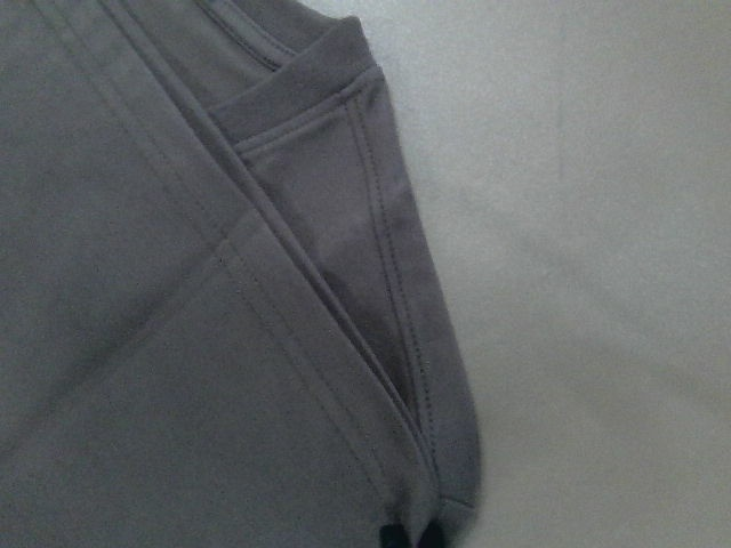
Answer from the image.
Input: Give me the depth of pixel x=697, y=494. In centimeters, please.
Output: Approximately 14.7 centimeters
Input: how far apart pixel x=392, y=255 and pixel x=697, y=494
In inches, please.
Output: Approximately 4.3 inches
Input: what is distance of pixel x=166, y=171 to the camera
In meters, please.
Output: Approximately 0.179 meters
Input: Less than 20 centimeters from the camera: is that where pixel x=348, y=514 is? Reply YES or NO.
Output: YES
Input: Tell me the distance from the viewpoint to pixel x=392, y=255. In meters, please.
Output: Approximately 0.165 meters
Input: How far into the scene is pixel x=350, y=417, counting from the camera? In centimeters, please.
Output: Approximately 16.1 centimeters
